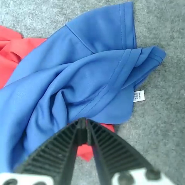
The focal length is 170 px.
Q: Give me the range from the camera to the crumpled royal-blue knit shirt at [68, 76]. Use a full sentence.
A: Along the camera's viewing axis, the crumpled royal-blue knit shirt at [68, 76] is 7.8 in out.
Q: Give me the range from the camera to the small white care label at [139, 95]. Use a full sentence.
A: Along the camera's viewing axis, the small white care label at [139, 95] is 9.2 in out.
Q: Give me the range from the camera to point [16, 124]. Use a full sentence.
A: Along the camera's viewing axis, point [16, 124] is 7.3 in out.
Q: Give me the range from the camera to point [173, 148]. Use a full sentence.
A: Along the camera's viewing axis, point [173, 148] is 10.3 in out.
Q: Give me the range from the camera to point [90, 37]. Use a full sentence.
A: Along the camera's viewing axis, point [90, 37] is 8.9 in out.
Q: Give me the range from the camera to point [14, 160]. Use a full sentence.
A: Along the camera's viewing axis, point [14, 160] is 7.6 in out.
